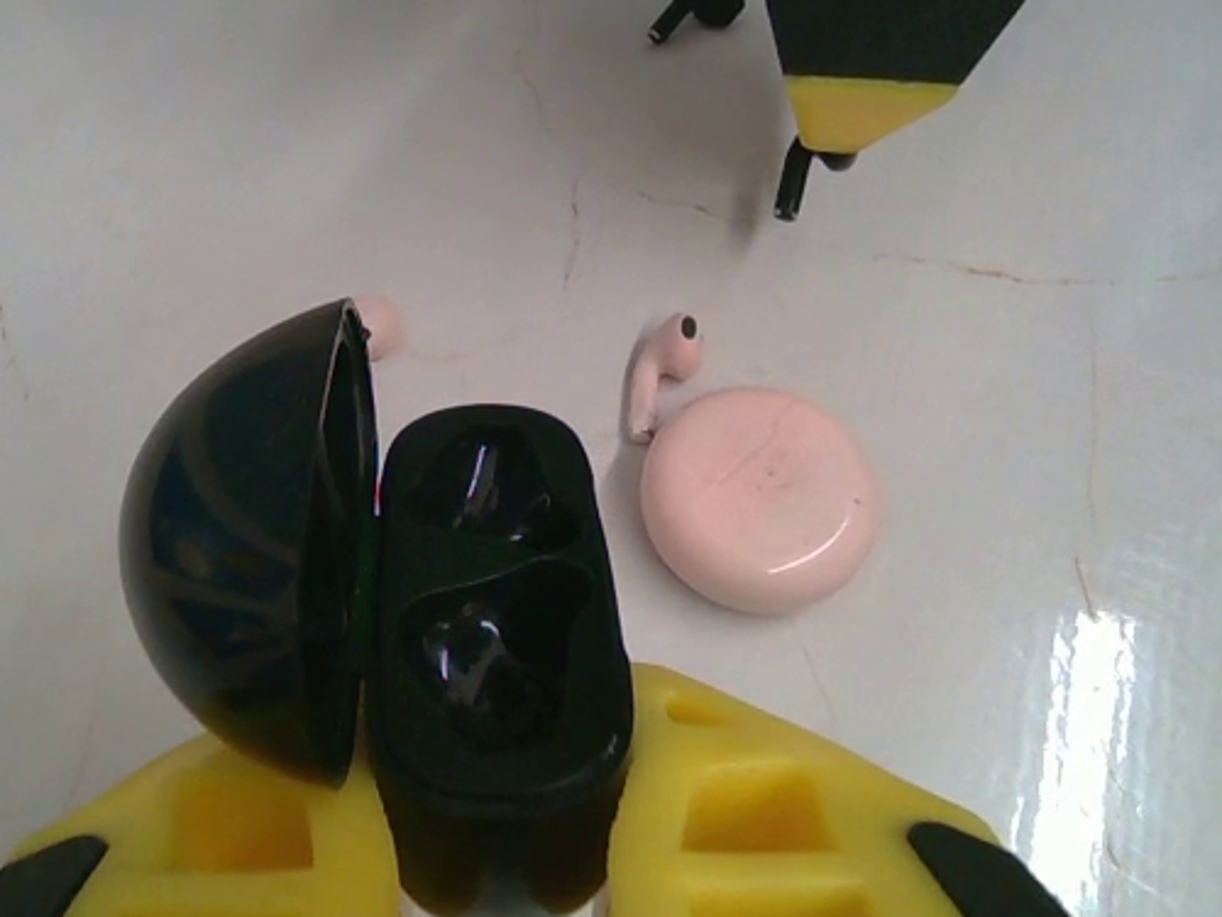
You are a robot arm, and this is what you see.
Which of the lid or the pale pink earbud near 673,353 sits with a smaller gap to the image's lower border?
the lid
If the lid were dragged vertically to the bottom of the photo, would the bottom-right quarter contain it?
no
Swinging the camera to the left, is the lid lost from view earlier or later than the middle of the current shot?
later
